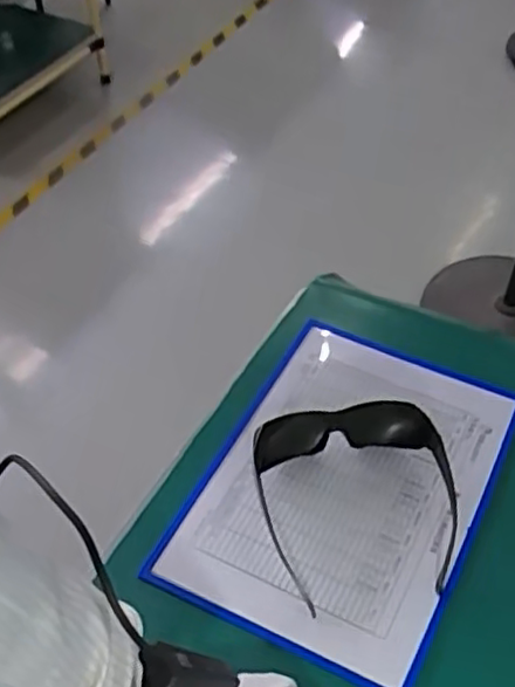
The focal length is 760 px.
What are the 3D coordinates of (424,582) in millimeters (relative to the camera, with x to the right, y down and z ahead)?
(129, 185, 570)

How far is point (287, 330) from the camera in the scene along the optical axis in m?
0.75

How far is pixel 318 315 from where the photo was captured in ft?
2.53

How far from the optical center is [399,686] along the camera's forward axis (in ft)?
1.70

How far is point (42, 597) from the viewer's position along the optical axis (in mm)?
352

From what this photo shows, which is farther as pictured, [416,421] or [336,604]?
[416,421]

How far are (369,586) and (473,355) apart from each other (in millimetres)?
275

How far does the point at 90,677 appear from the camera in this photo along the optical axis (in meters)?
0.40

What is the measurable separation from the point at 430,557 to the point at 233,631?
0.17 meters

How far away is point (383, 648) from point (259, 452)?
0.593 ft

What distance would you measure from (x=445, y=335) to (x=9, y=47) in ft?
7.15

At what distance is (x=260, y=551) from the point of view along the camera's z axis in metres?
0.59

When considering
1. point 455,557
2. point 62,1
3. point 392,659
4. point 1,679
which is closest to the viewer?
point 1,679

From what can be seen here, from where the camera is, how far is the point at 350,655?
0.53 meters

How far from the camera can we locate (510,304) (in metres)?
1.75

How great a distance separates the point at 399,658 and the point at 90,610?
0.25 metres

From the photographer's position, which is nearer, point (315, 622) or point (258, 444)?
point (315, 622)

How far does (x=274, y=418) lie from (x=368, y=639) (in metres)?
0.19

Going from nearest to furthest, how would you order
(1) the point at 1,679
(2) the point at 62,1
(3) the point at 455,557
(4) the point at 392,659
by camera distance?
(1) the point at 1,679, (4) the point at 392,659, (3) the point at 455,557, (2) the point at 62,1

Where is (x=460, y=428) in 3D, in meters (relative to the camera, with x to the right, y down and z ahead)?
(0.180, 0.076, 0.663)

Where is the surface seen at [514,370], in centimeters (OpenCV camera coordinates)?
(25.2, 2.7, 73.6)

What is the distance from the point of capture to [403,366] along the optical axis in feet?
2.36

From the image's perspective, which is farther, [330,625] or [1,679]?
[330,625]
